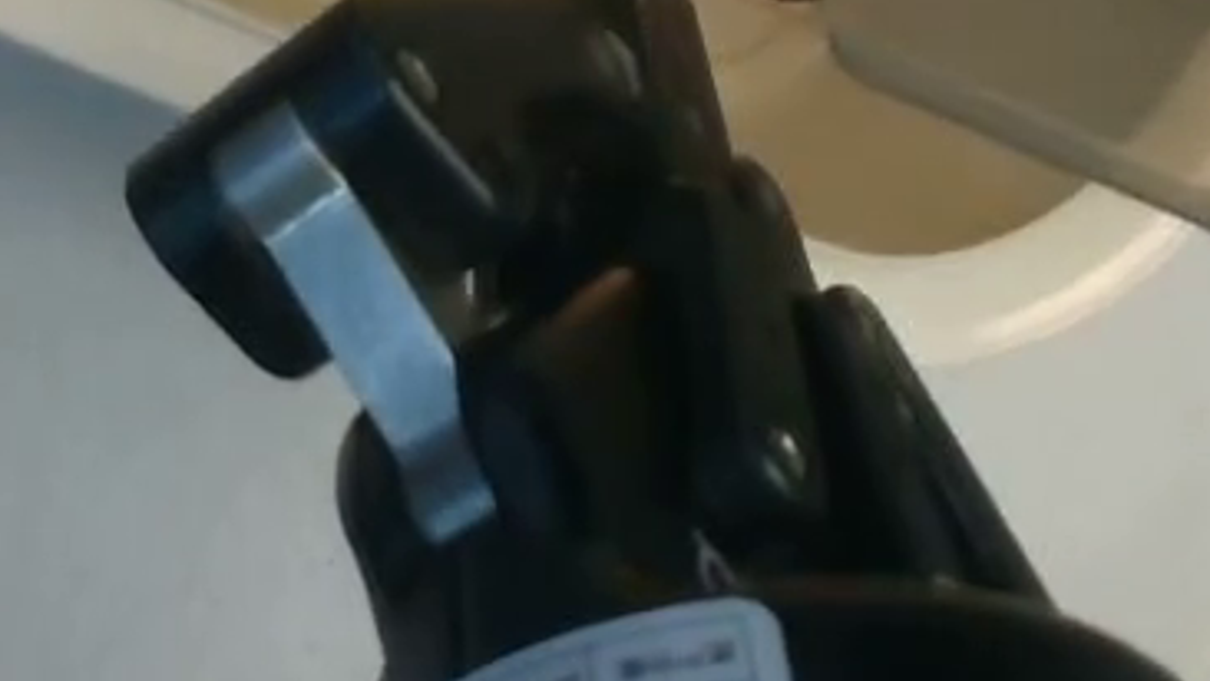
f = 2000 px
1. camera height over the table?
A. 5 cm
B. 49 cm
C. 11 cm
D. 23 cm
B. 49 cm
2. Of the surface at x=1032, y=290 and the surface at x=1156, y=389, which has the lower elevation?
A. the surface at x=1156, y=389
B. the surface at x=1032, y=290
A. the surface at x=1156, y=389
